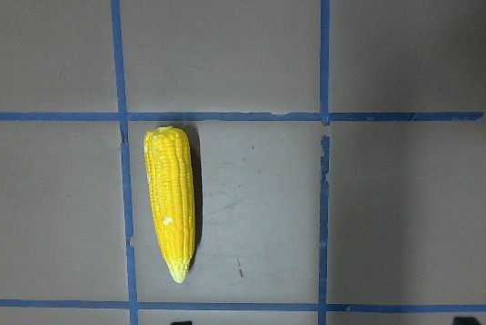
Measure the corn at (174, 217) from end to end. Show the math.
Real size ≈ 18.8 cm
Edge pixels: (163, 127), (183, 281)
Size in pixels = √((183 − 163)² + (281 − 127)²) = 155 px
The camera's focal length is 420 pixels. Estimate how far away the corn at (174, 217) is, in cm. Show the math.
Distance = focal length × real size / size in pixels = 420 × 18.8 / 155 = 50.9 cm
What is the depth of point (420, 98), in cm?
48.6
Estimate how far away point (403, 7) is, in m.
0.470
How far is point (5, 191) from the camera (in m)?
0.513
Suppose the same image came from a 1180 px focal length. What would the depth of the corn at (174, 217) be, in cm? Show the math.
Distance = focal length × real size / size in pixels = 1180 × 18.8 / 155 = 143.1 cm
